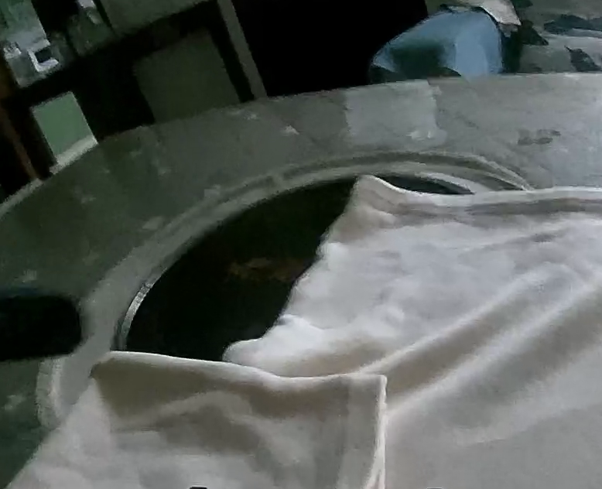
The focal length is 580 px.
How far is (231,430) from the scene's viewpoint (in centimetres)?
21.8

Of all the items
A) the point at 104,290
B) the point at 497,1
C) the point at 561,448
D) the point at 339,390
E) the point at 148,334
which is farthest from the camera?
the point at 497,1

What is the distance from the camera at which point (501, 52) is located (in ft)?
5.090

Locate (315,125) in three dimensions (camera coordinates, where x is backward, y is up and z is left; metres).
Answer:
(-0.562, 0.118, -0.014)

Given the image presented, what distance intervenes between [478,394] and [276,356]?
0.091 m

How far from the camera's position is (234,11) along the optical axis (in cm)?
247.0

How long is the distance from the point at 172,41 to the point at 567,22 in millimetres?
1717

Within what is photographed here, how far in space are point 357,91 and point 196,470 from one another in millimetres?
507

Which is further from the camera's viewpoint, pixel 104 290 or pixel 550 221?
pixel 104 290

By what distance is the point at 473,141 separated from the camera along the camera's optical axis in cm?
41.9

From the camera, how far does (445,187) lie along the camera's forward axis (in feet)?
1.204

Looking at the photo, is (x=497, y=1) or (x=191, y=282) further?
(x=497, y=1)

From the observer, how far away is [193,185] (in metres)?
0.531

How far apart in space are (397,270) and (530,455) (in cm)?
14.1

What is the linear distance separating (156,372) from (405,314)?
11.8cm

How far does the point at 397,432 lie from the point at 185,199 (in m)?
0.352

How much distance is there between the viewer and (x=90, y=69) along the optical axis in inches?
94.22

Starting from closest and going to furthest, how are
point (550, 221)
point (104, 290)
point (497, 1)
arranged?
1. point (550, 221)
2. point (104, 290)
3. point (497, 1)

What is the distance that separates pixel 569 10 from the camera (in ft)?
4.878

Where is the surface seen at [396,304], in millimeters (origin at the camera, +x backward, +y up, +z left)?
(-276, -29, -46)

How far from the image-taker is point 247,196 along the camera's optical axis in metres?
0.463

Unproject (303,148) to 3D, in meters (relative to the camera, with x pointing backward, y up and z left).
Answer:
(-0.519, 0.088, -0.002)

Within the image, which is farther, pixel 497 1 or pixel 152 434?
pixel 497 1
